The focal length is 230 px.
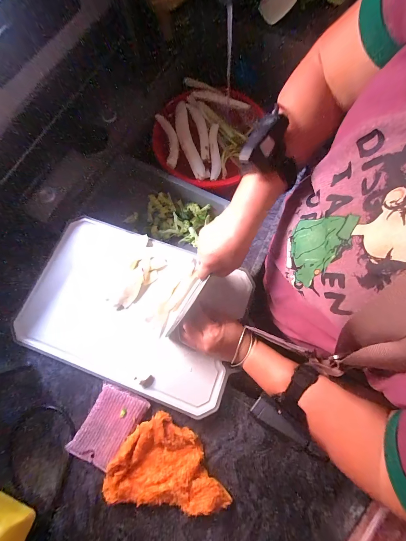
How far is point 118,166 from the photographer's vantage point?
57.2cm

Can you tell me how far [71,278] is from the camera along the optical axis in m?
0.417

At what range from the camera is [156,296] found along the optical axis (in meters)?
0.411

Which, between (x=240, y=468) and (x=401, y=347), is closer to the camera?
(x=401, y=347)

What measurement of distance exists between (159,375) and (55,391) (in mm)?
177

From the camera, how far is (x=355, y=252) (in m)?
0.184

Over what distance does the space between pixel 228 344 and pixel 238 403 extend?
0.125m

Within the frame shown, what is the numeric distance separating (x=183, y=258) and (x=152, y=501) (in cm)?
37.5

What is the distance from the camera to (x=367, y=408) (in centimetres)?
25.9

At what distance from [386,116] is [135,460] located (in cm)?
50.4

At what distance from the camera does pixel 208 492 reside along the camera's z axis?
0.338 metres

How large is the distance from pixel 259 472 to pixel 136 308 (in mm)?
329

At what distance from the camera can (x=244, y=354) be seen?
35.3 cm

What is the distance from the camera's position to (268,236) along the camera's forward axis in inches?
17.88

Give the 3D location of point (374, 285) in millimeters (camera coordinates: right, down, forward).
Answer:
(129, 11, 172)

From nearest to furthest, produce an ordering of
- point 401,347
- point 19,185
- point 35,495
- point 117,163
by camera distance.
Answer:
point 401,347 → point 35,495 → point 19,185 → point 117,163

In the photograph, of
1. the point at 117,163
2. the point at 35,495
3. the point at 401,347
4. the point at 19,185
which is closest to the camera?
the point at 401,347

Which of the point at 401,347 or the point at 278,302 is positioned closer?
the point at 401,347

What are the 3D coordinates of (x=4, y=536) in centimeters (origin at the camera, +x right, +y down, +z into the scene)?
(-24.4, 32.6, 28.1)

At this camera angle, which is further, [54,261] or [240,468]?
[54,261]

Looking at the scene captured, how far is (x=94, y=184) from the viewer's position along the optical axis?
0.562 m

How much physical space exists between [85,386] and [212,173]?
1.779ft

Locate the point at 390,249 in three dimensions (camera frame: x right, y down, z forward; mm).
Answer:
(134, -15, 163)
